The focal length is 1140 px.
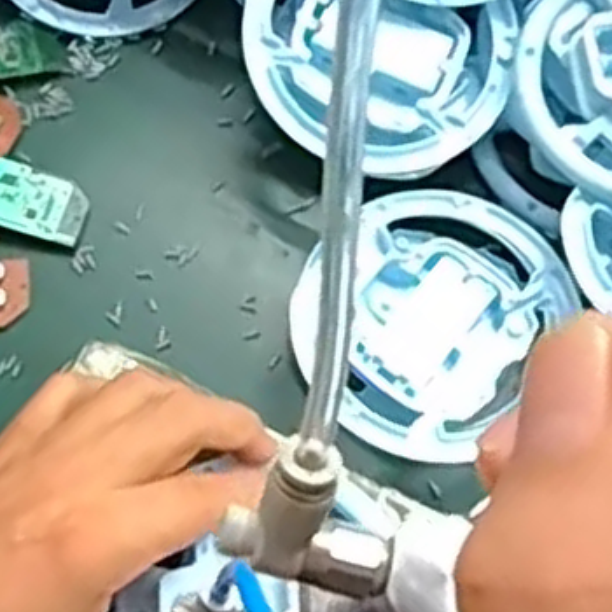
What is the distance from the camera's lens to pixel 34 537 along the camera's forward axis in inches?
13.05

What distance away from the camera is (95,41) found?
19.37 inches

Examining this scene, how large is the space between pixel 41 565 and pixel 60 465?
32 millimetres

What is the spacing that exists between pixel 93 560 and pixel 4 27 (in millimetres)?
261

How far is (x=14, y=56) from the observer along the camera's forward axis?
0.484 metres

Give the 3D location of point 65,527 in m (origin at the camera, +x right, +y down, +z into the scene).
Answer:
(-0.070, 0.064, 0.332)

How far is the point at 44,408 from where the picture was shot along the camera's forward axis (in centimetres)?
37.8

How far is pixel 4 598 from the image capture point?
329 millimetres

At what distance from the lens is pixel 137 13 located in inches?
19.56

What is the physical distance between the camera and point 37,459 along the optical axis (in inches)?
13.91

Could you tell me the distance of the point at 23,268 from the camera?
456 millimetres

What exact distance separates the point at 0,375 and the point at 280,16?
6.98 inches

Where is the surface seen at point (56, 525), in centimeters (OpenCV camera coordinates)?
(-7.3, 6.4, 33.2)

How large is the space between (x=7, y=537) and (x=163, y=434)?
0.057 m

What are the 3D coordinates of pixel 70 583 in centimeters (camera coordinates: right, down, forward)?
(-6.8, 8.0, 32.9)

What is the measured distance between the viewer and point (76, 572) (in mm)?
329
